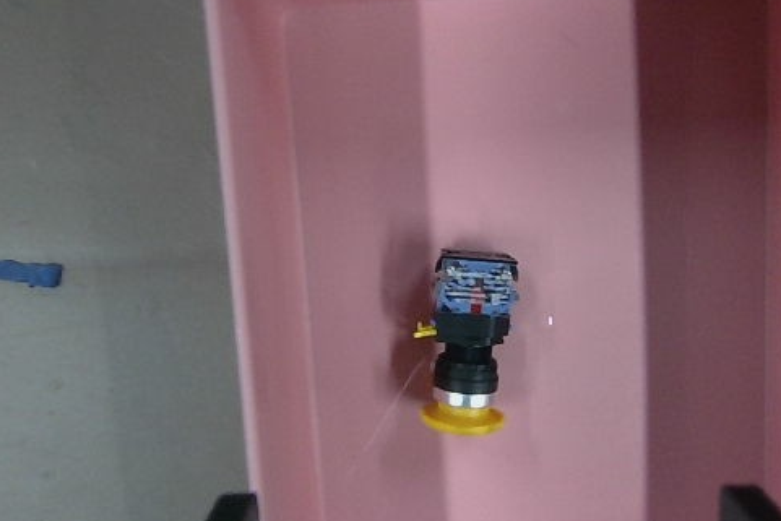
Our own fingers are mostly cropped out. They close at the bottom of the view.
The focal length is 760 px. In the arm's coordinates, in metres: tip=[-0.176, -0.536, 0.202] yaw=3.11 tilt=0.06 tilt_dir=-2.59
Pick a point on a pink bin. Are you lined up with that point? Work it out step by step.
Pink bin: pixel (265, 333)
Spot straight below the gripper: (439, 339)
Error right in the image ~ -0.064 m
Error up in the image ~ 0.014 m
Image right, in the arm's axes = (cos(yaw), sin(yaw)) = (cos(3.11), sin(3.11)) = (-1.000, 0.032)
Image up, in the arm's axes = (-sin(yaw), cos(yaw)) = (-0.032, -1.000)
Move = error right * image right + error up * image up = -0.064 * (-1.000, 0.032) + 0.014 * (-0.032, -1.000) = (0.064, -0.016) m
New position = tip + move = (-0.176, -0.536) + (0.064, -0.016) = (-0.112, -0.552) m
Distance to move = sqrt(0.064**2 + (-0.016)**2) = 0.066 m
Lined up (within 0.02 m)? 0.066 >= 0.02, so no
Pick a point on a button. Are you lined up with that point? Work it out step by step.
Button: pixel (470, 340)
Spot straight below the gripper: (439, 339)
Error right in the image ~ 0.014 m
Error up in the image ~ -0.001 m
Image right, in the arm's axes = (cos(yaw), sin(yaw)) = (cos(3.11), sin(3.11)) = (-1.000, 0.032)
Image up, in the arm's axes = (-sin(yaw), cos(yaw)) = (-0.032, -1.000)
Move = error right * image right + error up * image up = 0.014 * (-1.000, 0.032) + (-0.001) * (-0.032, -1.000) = (-0.014, 0.001) m
New position = tip + move = (-0.176, -0.536) + (-0.014, 0.001) = (-0.190, -0.535) m
Distance to move = sqrt((-0.014)**2 + 0.001**2) = 0.014 m
Lined up (within 0.02 m)? 0.014 < 0.02, so yes
